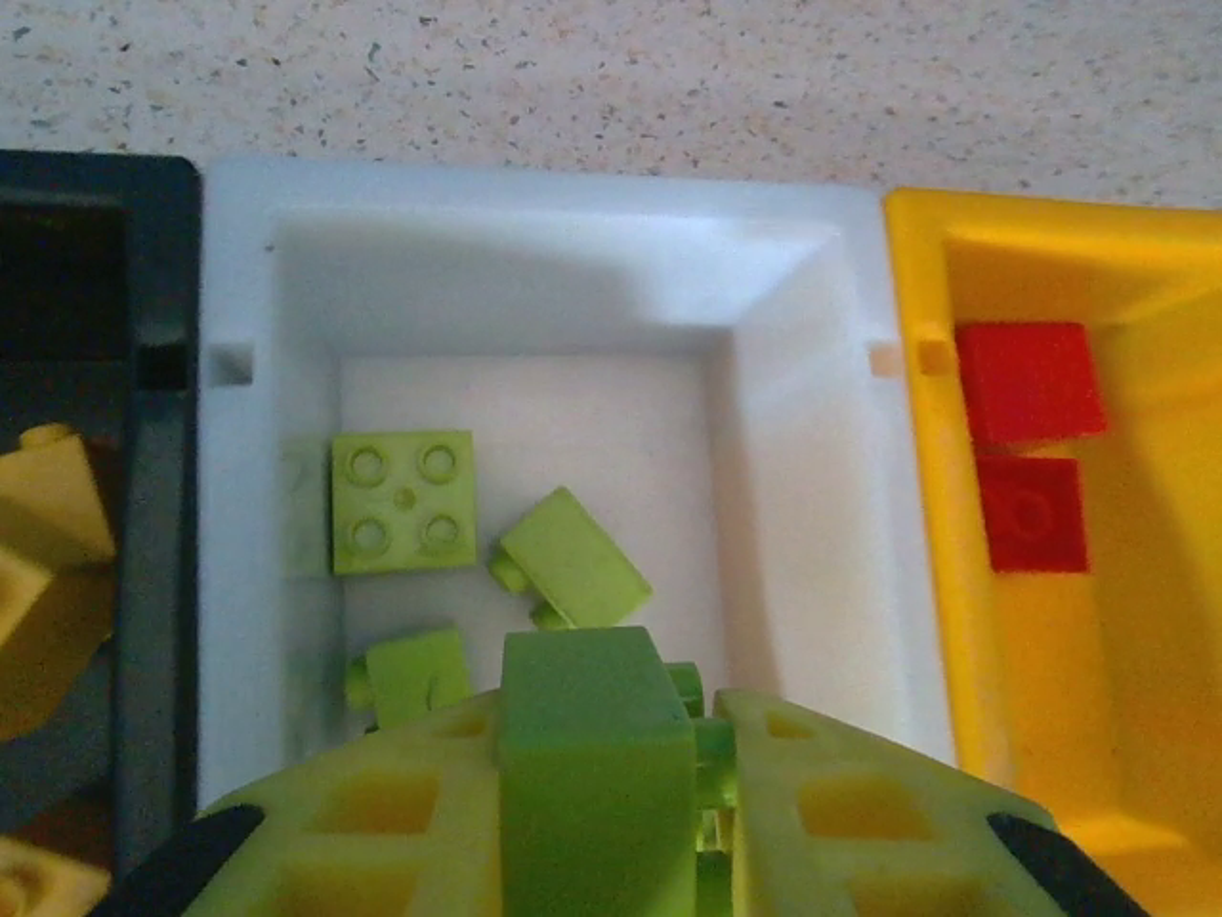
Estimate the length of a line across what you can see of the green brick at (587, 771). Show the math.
Real size: about 1.9 cm
Opposite edges: (499, 771), (695, 771)
Size in the image = 695 - 499 = 196 px
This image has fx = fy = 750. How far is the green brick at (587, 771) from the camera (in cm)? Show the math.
Depth = focal length * real size / size in the image = 750 * 1.9 / 196 = 7.3 cm
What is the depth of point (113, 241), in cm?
12.1
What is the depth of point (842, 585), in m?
0.145
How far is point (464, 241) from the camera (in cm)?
13.2
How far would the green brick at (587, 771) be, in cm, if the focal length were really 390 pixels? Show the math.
Depth = focal length * real size / size in the image = 390 * 1.9 / 196 = 3.8 cm
